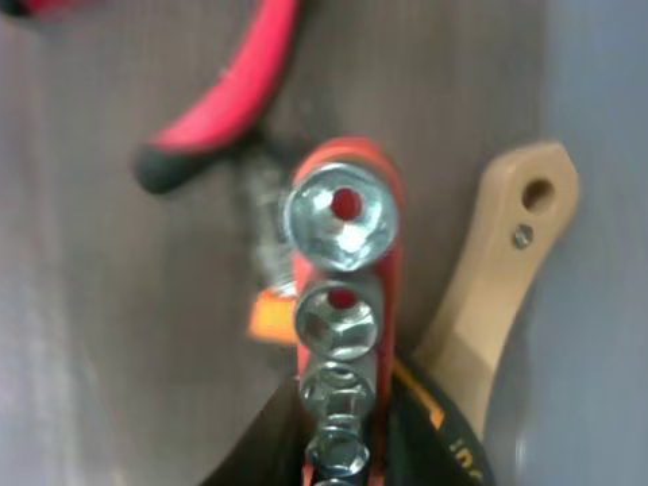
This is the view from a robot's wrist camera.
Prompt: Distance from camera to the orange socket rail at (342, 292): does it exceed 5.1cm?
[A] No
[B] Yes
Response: B

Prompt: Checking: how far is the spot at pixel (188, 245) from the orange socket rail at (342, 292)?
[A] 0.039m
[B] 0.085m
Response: B

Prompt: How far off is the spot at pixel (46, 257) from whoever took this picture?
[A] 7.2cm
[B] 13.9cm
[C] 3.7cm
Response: B

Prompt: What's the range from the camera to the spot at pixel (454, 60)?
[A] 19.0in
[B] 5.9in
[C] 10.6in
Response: B

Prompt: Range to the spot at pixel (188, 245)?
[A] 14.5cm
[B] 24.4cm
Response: A

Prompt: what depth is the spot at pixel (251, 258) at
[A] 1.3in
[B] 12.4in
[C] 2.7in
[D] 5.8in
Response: D

